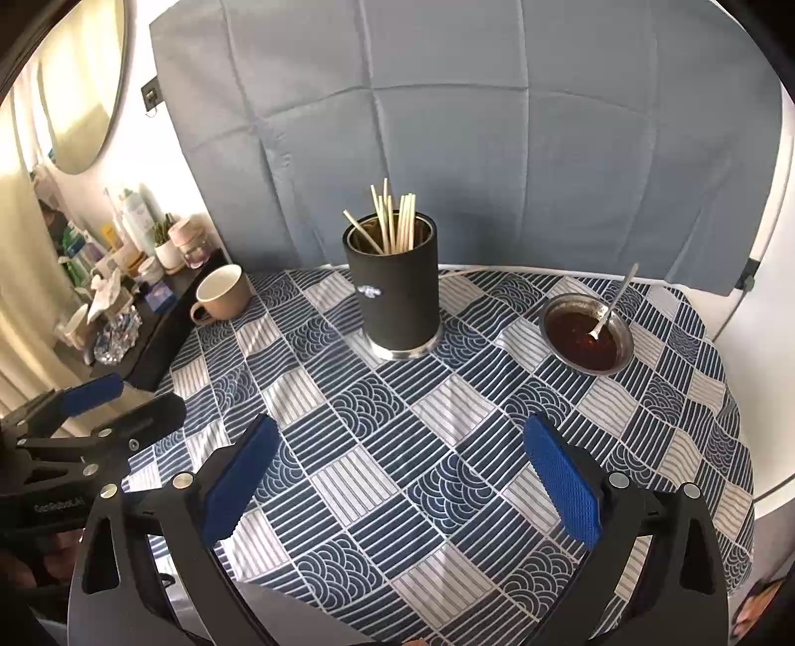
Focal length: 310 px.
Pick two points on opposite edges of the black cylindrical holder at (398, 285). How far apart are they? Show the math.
Physical size ≈ 9.7 cm
Opposite edges: (356, 296), (438, 281)
Size in the image = √((438 - 356)² + (296 - 281)²) = 83 px
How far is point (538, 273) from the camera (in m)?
0.49
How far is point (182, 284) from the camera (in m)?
0.50
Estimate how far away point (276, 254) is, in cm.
56.5
